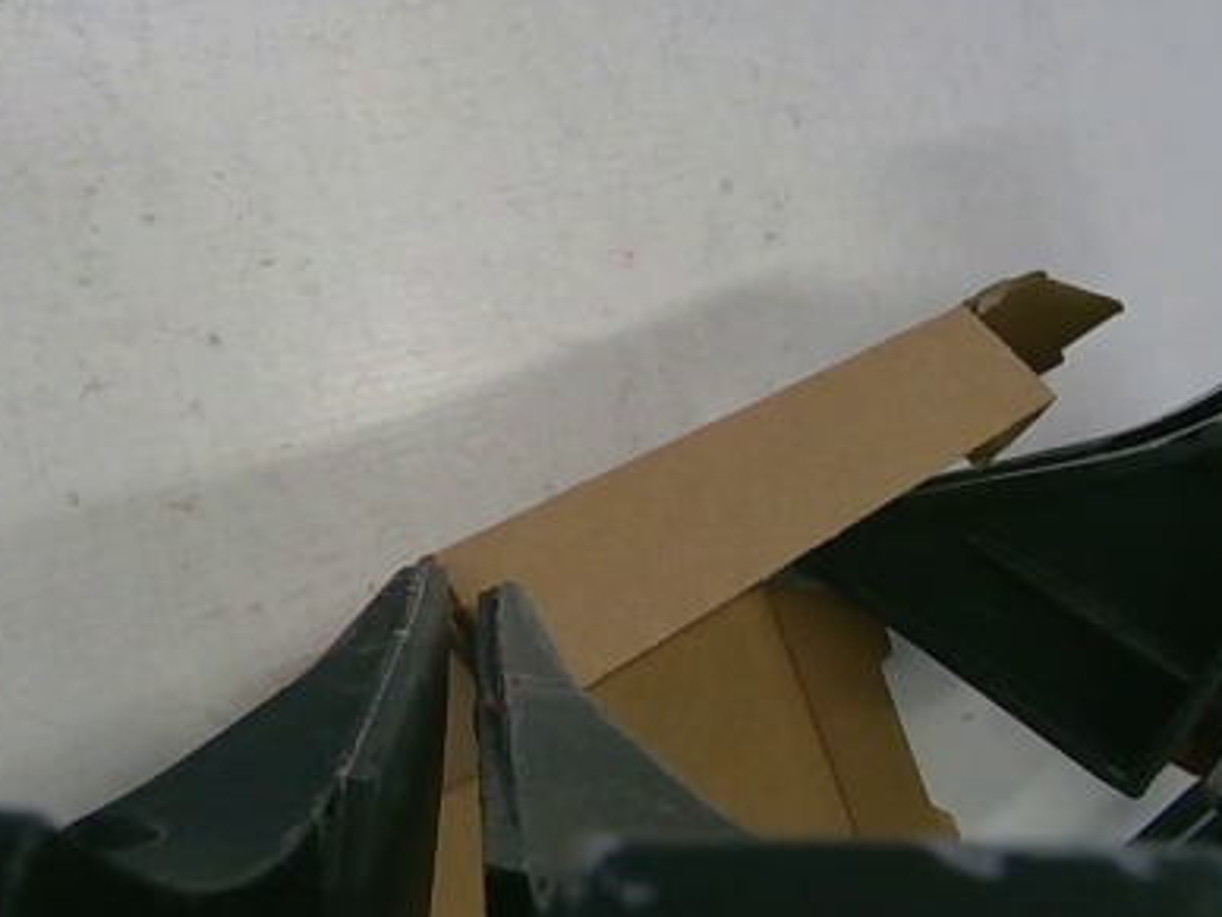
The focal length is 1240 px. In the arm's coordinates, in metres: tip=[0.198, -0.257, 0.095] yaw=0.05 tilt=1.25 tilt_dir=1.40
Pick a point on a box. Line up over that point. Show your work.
Box: pixel (735, 669)
Where the gripper would land: (215, 673)
Gap right in the image: about 0.120 m
Gap up in the image: about 0.010 m
Image right, in the arm's axes = (cos(yaw), sin(yaw)) = (cos(0.05), sin(0.05)) = (0.999, 0.050)
Image up, in the arm's axes = (-sin(yaw), cos(yaw)) = (-0.050, 0.999)
Move = gap right * image right + gap up * image up = 0.120 * (0.999, 0.050) + 0.010 * (-0.050, 0.999) = (0.119, 0.016) m
Target = tip + move = (0.198, -0.257) + (0.119, 0.016) = (0.317, -0.241) m
Length of the move = sqrt(0.119^2 + 0.016^2) = 0.120 m
Lined up already (within 0.02 m)? 0.120 >= 0.02, so no
